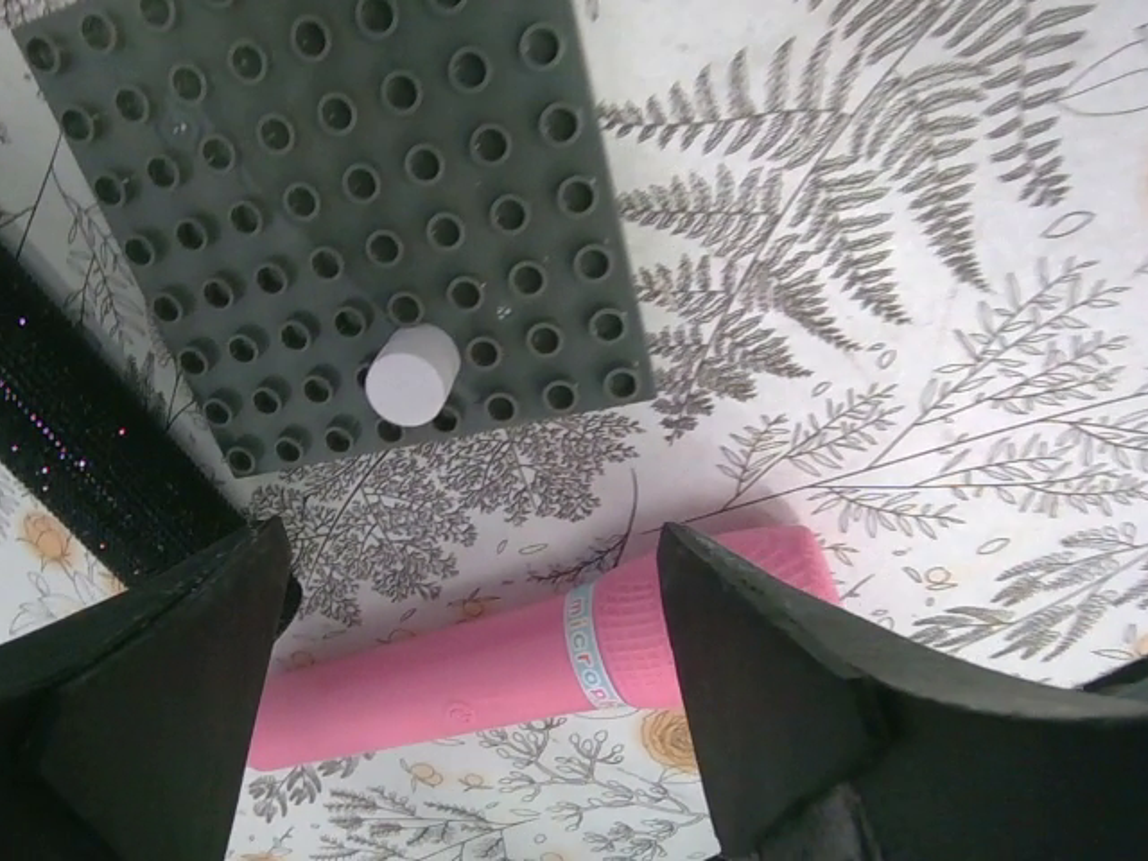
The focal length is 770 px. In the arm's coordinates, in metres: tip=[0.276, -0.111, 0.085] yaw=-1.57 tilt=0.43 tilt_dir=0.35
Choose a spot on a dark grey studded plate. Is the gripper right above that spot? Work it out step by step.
Dark grey studded plate: pixel (338, 153)
Where the gripper would land: (504, 406)
Error right in the picture ≈ -0.041 m
Error up in the picture ≈ 0.062 m
Picture right, in the arm's axes = (cos(yaw), sin(yaw)) = (cos(-1.57), sin(-1.57)) = (0.001, -1.000)
Picture up, in the arm's axes = (-sin(yaw), cos(yaw)) = (1.000, 0.001)
Move = error right × picture right + error up × picture up = -0.041 × (0.001, -1.000) + 0.062 × (1.000, 0.001) = (0.062, 0.041) m
Goal = tip + move = (0.276, -0.111) + (0.062, 0.041) = (0.338, -0.070) m
Length of the move = √(0.062² + 0.041²) = 0.074 m
Lined up (within 0.02 m)? 0.074 ≥ 0.02, so no
